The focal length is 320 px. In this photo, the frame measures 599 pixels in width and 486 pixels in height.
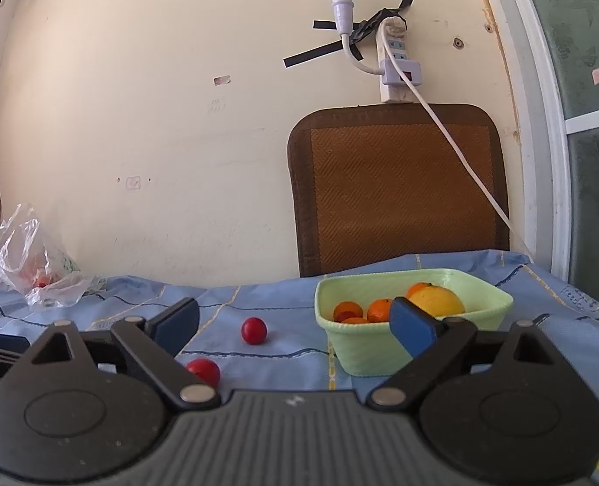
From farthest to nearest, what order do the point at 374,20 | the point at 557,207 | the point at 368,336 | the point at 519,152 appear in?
1. the point at 519,152
2. the point at 374,20
3. the point at 557,207
4. the point at 368,336

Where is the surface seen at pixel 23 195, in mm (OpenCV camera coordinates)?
(-715, -113, 607)

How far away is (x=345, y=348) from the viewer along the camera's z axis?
0.239 metres

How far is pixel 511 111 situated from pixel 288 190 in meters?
0.461

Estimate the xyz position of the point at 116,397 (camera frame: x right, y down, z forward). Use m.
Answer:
(-0.035, 0.031, 0.051)

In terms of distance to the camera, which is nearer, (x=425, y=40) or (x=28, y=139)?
(x=425, y=40)

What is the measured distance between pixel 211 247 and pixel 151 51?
0.429 metres

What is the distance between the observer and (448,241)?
516mm

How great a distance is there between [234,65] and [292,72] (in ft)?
0.367

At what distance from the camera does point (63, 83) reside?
0.555 m

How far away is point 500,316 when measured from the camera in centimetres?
22.0

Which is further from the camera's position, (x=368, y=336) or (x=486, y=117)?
(x=486, y=117)

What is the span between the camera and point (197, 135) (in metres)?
0.550

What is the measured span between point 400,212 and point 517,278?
22.2 centimetres

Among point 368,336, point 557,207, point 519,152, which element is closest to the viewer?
point 368,336

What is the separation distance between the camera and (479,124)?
482 millimetres

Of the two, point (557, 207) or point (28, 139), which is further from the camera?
point (28, 139)

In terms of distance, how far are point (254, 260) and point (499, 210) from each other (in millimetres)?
412

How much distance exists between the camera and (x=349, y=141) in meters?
0.498

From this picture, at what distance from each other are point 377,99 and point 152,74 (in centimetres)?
44.1

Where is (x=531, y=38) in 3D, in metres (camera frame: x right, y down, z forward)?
(0.424, -0.359, 0.380)

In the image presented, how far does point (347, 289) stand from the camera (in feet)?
1.263

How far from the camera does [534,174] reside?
0.464 meters
